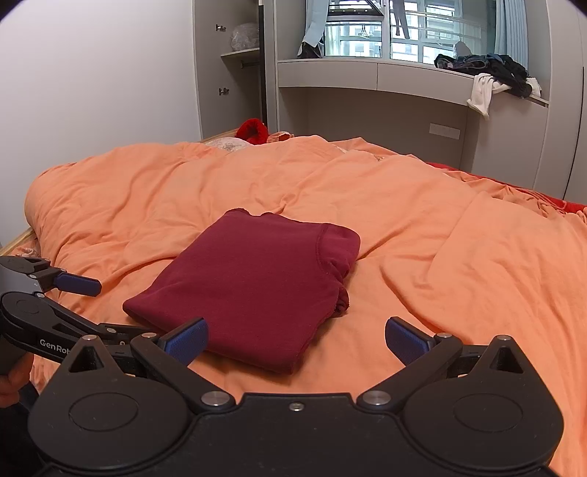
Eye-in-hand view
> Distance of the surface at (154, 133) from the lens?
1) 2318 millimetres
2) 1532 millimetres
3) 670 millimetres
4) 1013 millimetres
2
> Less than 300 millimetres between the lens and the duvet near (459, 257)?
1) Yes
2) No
2
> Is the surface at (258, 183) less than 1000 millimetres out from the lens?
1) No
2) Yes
2
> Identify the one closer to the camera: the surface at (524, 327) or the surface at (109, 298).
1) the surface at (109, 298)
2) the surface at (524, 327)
2
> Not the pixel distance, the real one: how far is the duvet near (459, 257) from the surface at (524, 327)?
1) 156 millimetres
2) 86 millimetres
1
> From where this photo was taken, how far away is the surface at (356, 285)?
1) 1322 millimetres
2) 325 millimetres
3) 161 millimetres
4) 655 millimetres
2
